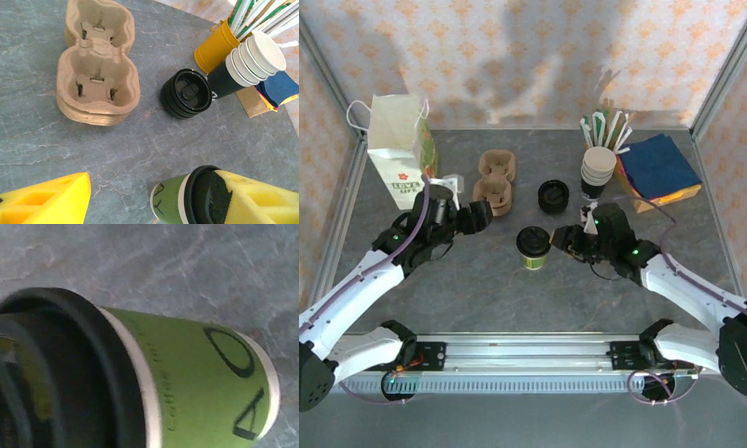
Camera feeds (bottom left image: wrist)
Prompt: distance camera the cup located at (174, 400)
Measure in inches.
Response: 5.2 inches

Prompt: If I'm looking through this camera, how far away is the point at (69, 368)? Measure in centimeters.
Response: 11.1 centimeters

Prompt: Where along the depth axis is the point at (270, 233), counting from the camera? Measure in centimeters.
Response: 20.1 centimeters

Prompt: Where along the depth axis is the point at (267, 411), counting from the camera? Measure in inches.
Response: 7.4 inches

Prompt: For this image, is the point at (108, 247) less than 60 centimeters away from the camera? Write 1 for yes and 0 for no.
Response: 1

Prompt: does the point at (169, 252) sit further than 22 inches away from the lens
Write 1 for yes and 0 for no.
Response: 0

